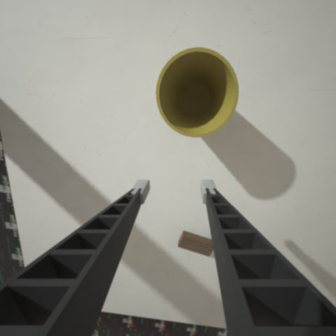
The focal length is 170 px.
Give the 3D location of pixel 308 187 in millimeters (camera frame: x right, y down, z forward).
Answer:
(234, 32, 257)

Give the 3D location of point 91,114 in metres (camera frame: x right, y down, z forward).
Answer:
(-0.109, -0.079, 0.260)

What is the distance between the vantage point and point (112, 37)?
223mm

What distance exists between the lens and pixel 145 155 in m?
0.271

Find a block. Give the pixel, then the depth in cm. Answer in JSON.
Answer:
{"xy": [195, 244], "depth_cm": 30.1}

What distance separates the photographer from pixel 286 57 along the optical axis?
8.02 inches

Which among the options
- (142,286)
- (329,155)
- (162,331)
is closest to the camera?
(329,155)

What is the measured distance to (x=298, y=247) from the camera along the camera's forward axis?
298 mm

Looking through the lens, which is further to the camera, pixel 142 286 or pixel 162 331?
pixel 162 331

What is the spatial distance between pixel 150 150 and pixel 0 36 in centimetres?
23.5

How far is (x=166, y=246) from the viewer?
329 mm

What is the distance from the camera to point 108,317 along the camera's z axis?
1.466 meters

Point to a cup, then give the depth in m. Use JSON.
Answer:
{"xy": [197, 92], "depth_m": 0.228}

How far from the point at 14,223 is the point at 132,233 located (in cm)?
129.2

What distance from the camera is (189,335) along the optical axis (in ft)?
4.788

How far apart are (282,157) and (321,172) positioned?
0.233 ft

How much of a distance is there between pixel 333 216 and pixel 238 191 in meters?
0.177

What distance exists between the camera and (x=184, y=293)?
1.209 ft
